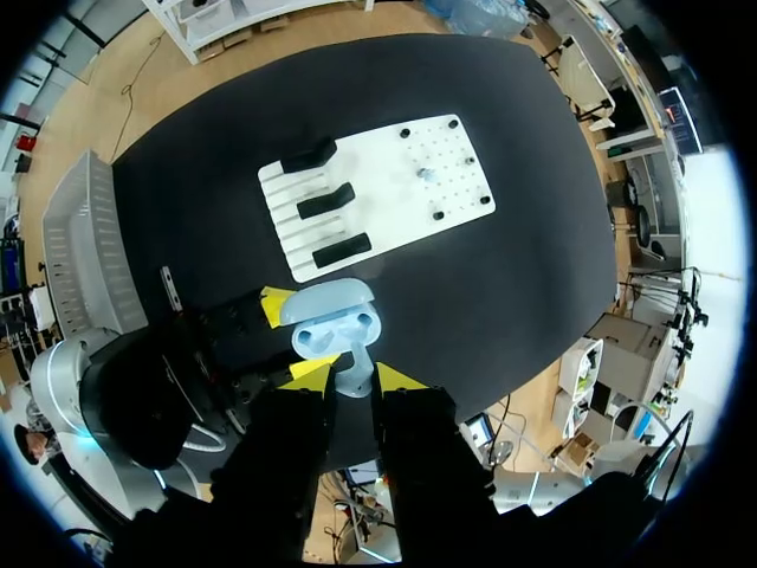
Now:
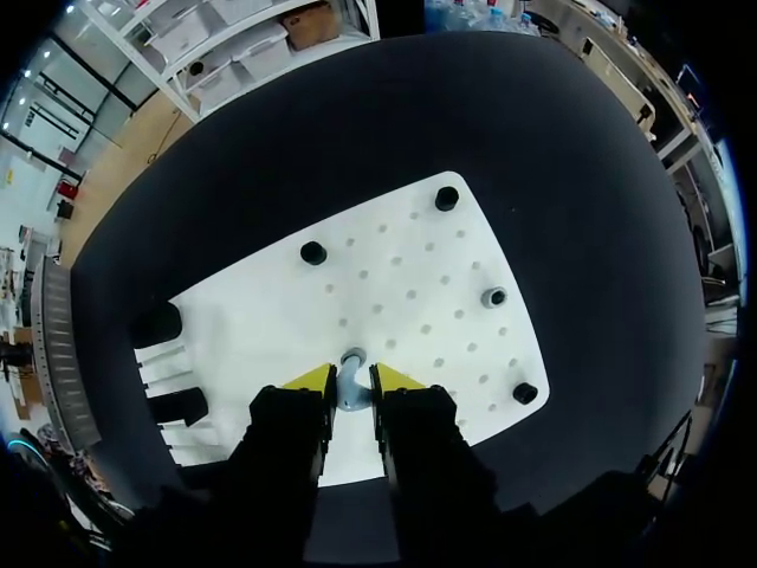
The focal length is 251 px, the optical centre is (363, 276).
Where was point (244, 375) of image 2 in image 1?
[368, 182]
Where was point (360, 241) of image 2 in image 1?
[421, 133]
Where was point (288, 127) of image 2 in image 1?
[378, 76]
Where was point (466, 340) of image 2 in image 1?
[459, 174]
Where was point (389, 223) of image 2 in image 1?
[431, 128]
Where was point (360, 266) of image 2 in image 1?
[421, 141]
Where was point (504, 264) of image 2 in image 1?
[473, 151]
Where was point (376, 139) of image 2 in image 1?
[423, 94]
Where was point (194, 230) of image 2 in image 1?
[324, 115]
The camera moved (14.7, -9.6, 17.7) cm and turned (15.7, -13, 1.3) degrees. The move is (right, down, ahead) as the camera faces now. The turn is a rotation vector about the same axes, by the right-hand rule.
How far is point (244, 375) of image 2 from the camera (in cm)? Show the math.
Match in image 1: (368, 182)
Lens distortion: too large to triangulate
Estimated depth ~ 13.3 cm
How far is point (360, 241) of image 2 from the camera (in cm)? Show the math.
Match in image 1: (421, 133)
Lens distortion: too large to triangulate
Estimated depth ~ 13.8 cm
